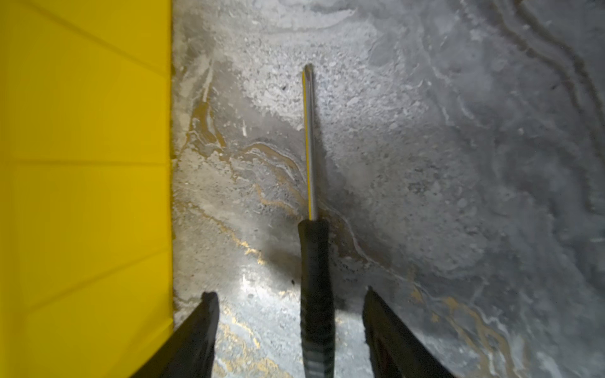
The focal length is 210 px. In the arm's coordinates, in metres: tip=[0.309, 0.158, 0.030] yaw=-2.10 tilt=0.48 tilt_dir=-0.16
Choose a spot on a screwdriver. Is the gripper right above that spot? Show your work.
Screwdriver: at (313, 248)
Where the gripper would land: (300, 299)
Offset right in the picture ≈ 0.006 m
Offset up in the picture ≈ 0.023 m
Picture right, in the arm's axes = (cos(yaw), sin(yaw)) = (cos(-2.10), sin(-2.10)) = (-0.505, -0.863)
Picture up, in the arm's axes = (-sin(yaw), cos(yaw)) = (0.863, -0.505)
Move = offset right × picture right + offset up × picture up = 0.006 × (-0.505, -0.863) + 0.023 × (0.863, -0.505) = (0.017, -0.017) m
Target = tip + move = (0.309, 0.158) + (0.017, -0.017) = (0.326, 0.141) m
Length of the move = √(0.017² + (-0.017)²) = 0.024 m
Lined up (within 0.02 m)? 0.024 ≥ 0.02, so no
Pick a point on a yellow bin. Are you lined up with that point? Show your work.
Yellow bin: at (81, 163)
Where the gripper would land: (300, 299)
Offset right in the picture ≈ -0.082 m
Offset up in the picture ≈ 0.059 m
Picture right, in the arm's axes = (cos(yaw), sin(yaw)) = (cos(-2.10), sin(-2.10)) = (-0.505, -0.863)
Picture up, in the arm's axes = (-sin(yaw), cos(yaw)) = (0.863, -0.505)
Move = offset right × picture right + offset up × picture up = -0.082 × (-0.505, -0.863) + 0.059 × (0.863, -0.505) = (0.092, 0.041) m
Target = tip + move = (0.309, 0.158) + (0.092, 0.041) = (0.401, 0.199) m
Length of the move = √(0.092² + 0.041²) = 0.101 m
Lined up (within 0.02 m)? 0.101 ≥ 0.02, so no
